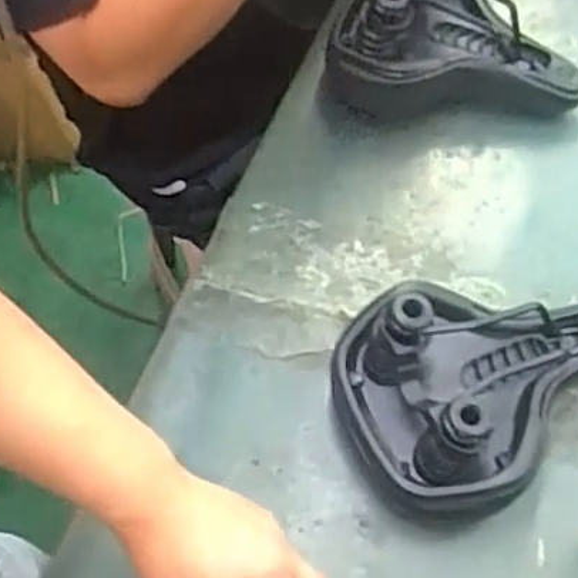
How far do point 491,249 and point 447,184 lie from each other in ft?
0.272

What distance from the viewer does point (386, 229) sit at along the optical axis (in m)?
0.788

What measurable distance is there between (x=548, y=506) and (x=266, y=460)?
8.99 inches

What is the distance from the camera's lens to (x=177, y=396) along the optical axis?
27.73 inches

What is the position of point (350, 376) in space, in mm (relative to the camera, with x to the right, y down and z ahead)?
(50, 70, 656)

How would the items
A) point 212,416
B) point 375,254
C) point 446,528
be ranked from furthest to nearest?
point 375,254 → point 212,416 → point 446,528

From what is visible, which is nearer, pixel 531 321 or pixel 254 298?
pixel 531 321

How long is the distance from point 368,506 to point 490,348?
159 mm

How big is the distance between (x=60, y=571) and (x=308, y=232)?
1.203 feet

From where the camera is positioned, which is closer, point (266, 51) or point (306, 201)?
point (306, 201)

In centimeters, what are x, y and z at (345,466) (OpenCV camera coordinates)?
(4.5, 14.2, 65.4)

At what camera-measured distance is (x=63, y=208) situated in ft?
6.301

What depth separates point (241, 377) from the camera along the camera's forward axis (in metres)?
0.714

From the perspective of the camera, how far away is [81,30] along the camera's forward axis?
73.4cm

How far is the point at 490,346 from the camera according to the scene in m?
0.648

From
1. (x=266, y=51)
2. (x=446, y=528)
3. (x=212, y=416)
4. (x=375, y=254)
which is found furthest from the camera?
(x=266, y=51)

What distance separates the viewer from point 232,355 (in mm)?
728

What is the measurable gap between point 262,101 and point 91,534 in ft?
1.876

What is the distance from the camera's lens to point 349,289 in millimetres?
744

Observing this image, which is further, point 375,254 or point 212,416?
point 375,254

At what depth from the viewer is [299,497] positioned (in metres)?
0.649

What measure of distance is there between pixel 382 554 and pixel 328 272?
0.263m

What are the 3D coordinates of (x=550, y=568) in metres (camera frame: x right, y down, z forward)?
(0.197, 0.211, 0.597)
